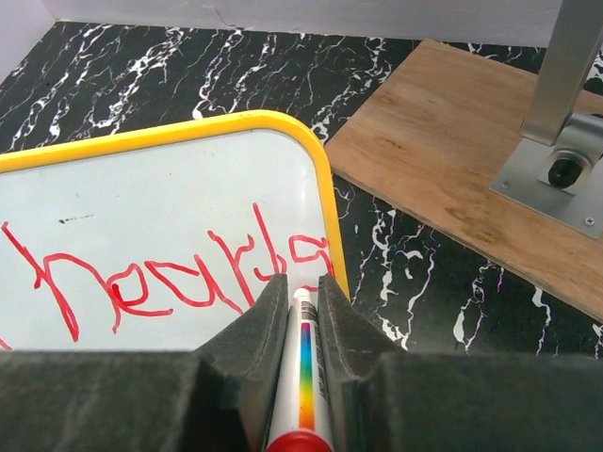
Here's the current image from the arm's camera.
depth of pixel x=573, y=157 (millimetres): 330
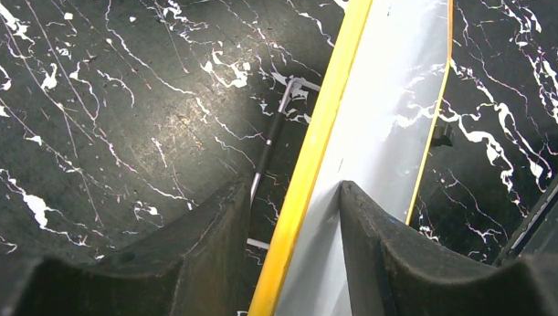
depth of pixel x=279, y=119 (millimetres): 360
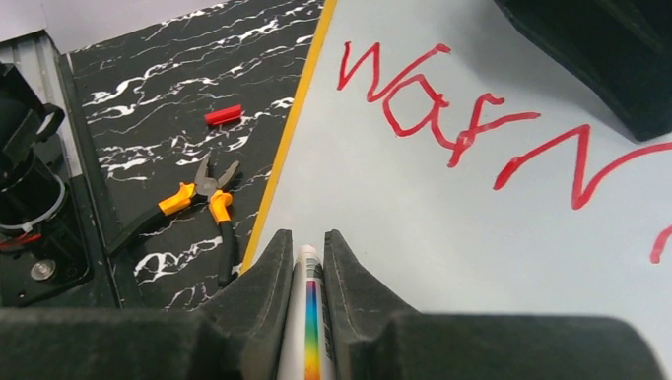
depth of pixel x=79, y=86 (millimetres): 502
